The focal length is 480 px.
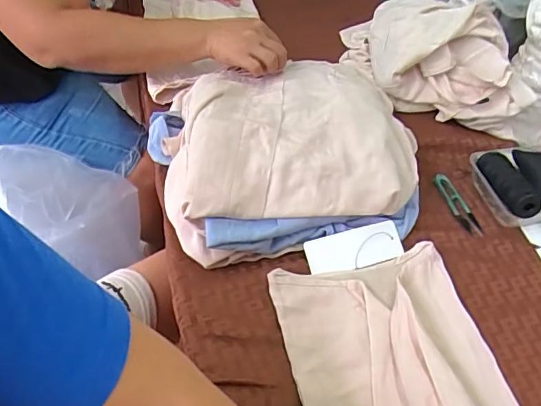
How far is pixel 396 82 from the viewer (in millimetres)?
717

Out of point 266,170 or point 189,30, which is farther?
point 189,30

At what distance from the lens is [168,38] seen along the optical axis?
0.662 m

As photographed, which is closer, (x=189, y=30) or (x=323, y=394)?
(x=323, y=394)

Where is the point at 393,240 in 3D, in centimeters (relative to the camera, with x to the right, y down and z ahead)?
(14.9, 4.6, 57.7)

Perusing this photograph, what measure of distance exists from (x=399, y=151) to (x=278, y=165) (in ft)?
0.563

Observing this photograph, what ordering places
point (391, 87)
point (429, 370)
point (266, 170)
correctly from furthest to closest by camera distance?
point (391, 87)
point (266, 170)
point (429, 370)

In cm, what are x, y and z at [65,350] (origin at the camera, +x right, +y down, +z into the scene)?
(-10.1, 7.2, 23.3)

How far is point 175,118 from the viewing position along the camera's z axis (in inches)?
25.39

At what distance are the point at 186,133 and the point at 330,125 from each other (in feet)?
0.587

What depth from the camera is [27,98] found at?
0.857 metres

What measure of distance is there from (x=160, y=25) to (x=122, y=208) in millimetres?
392

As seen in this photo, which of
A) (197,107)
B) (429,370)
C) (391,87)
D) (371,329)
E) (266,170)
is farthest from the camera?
(391,87)

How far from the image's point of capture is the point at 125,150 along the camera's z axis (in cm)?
89.9

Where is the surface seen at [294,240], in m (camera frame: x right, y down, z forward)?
(0.029, 0.044, 0.558)

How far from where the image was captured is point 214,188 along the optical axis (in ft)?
1.722

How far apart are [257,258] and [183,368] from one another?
267 mm

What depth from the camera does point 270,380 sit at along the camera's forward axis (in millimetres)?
461

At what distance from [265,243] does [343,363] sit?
0.155m

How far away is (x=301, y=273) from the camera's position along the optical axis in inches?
21.65

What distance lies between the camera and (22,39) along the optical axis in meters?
0.651

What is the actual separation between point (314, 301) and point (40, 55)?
0.496m

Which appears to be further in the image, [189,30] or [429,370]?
[189,30]
